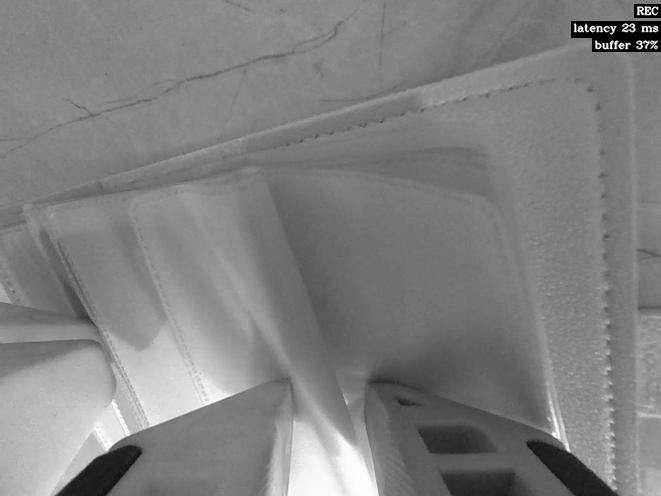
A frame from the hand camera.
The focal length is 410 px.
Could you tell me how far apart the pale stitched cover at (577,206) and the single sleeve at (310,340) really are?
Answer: about 54 mm
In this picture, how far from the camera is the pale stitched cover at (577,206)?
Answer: about 60 mm
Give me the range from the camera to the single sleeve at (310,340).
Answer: about 85 mm
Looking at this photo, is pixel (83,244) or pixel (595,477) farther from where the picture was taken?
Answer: pixel (83,244)
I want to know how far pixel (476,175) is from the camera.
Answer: about 63 mm
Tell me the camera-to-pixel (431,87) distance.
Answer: about 61 mm
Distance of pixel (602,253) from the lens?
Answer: about 62 mm
